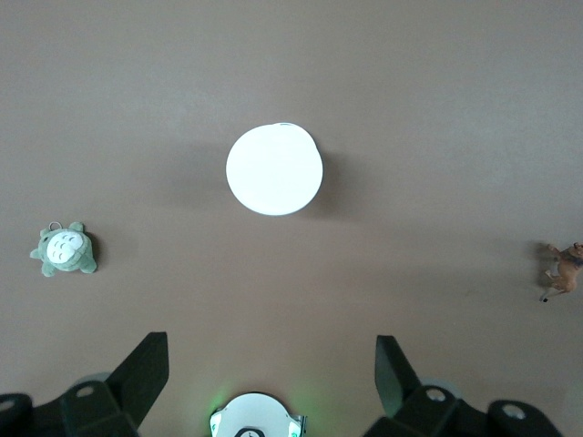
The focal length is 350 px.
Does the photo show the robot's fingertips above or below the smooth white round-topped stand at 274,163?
below

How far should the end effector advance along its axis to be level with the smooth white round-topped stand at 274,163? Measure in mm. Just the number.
265

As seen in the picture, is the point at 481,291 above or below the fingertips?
above

